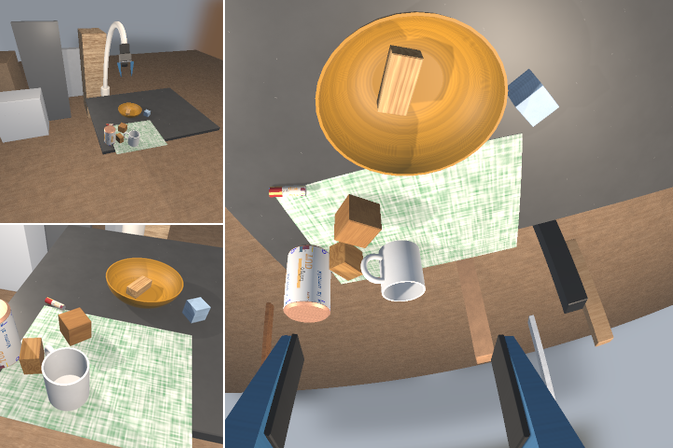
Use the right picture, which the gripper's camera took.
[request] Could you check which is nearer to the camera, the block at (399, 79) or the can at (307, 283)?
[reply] The block.
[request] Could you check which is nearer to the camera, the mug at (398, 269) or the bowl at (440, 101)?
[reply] The bowl.
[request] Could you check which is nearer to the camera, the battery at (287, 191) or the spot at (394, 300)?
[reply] The battery at (287, 191).
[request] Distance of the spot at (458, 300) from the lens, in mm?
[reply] 2752 mm.
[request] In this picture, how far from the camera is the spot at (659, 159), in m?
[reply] 0.536 m.
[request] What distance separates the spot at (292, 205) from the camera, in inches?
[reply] 18.0 in.
